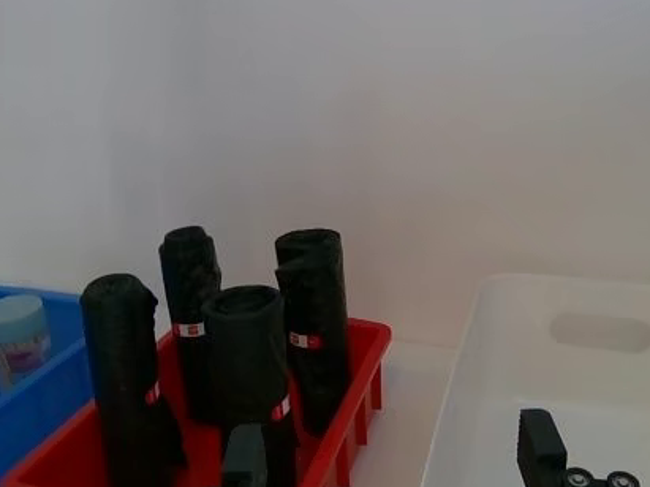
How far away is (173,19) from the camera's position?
0.573 m

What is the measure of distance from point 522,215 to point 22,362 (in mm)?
440

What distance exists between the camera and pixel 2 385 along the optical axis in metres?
0.547

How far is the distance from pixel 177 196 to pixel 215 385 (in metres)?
0.321

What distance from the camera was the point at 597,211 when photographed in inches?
19.87

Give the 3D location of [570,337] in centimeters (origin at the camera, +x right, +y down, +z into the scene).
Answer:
(19.7, 7.6, 48.4)

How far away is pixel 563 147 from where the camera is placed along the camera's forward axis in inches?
19.44

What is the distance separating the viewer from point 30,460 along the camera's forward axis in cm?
38.3

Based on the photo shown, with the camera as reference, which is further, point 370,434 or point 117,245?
point 117,245

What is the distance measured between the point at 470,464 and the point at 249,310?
0.205m

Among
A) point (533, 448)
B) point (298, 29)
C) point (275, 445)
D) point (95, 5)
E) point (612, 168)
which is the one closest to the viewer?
point (533, 448)

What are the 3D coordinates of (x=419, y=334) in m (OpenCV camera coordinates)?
(0.096, 0.091, 0.619)

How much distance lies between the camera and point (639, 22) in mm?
437

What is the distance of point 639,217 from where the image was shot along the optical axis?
49.4 centimetres

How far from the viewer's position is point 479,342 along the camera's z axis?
472 millimetres

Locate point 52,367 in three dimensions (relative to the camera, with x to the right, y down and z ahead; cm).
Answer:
(-20.3, 9.3, 48.3)

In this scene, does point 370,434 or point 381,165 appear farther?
point 381,165

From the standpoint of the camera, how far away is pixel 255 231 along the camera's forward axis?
0.637 metres

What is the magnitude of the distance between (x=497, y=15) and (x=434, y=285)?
0.250 meters

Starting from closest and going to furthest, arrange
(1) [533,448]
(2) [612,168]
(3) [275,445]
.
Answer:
(1) [533,448] < (3) [275,445] < (2) [612,168]

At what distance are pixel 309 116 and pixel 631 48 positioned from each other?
272 mm

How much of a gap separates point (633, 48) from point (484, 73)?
0.368ft

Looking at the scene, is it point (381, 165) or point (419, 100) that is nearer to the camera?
point (419, 100)
